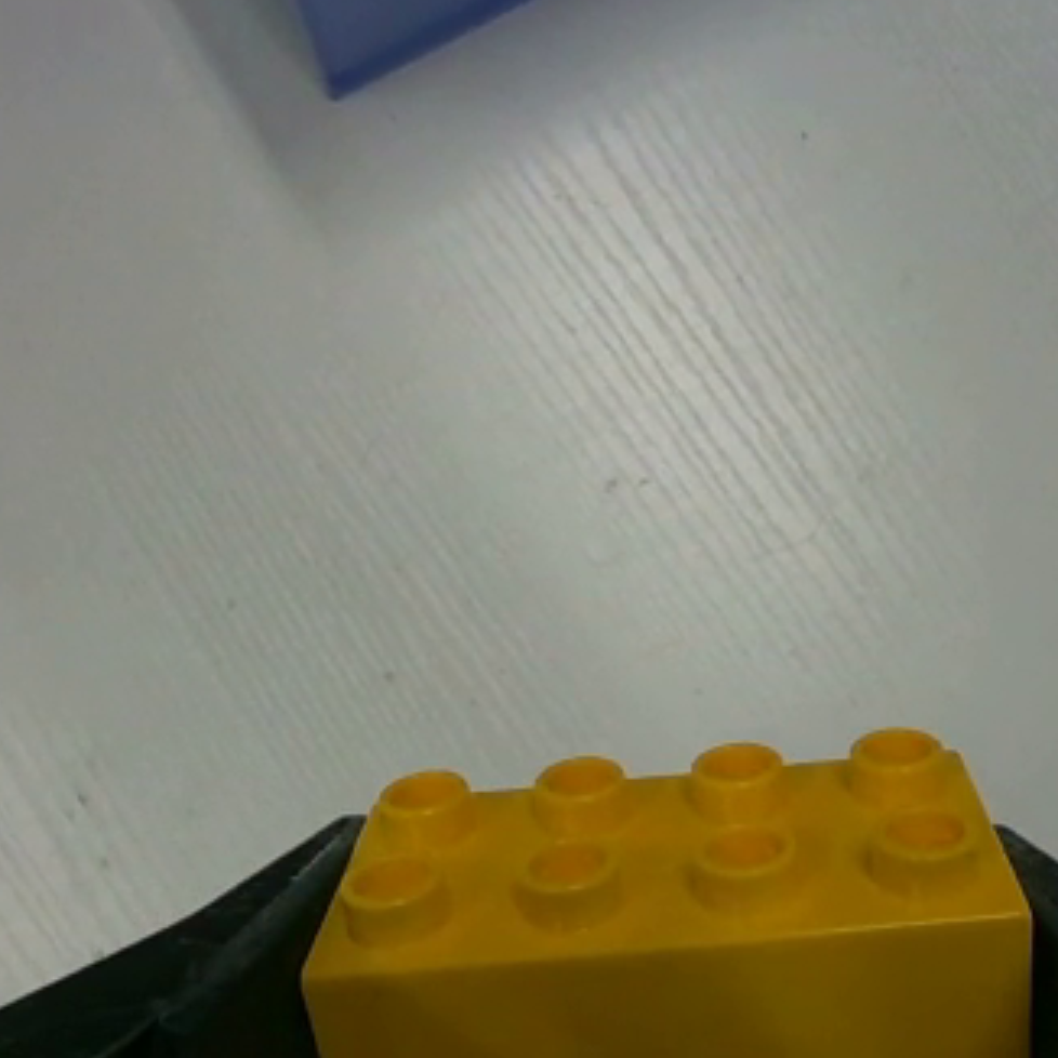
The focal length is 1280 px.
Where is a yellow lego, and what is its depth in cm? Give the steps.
Location: (754, 933)
Edge pixels: (311, 961), (1022, 903)
Apparent size = √((1022 - 311)² + (961 - 903)²) = 713 px
True size ≈ 6.3 cm
Distance from the camera = focal length × true size / apparent size = 1280 × 6.3 / 713 = 11.3 cm
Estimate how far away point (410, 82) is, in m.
0.311
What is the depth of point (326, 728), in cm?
29.1
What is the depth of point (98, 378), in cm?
29.8
